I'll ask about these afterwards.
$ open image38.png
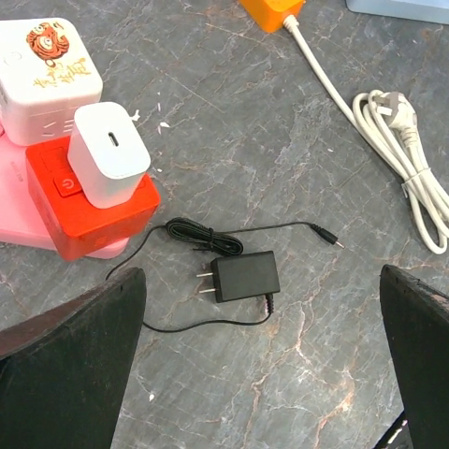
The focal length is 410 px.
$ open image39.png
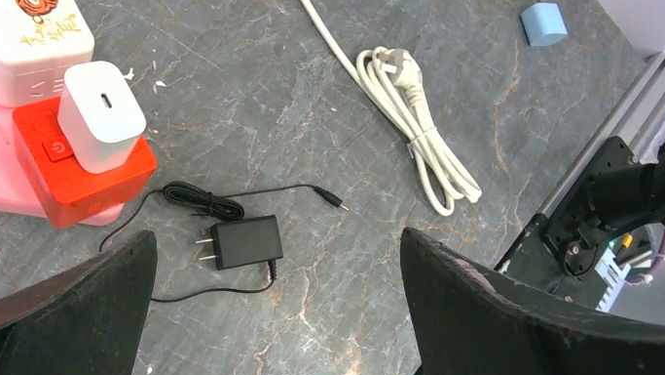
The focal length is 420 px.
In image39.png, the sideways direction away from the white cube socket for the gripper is right.
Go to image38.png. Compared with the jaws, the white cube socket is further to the left in the image.
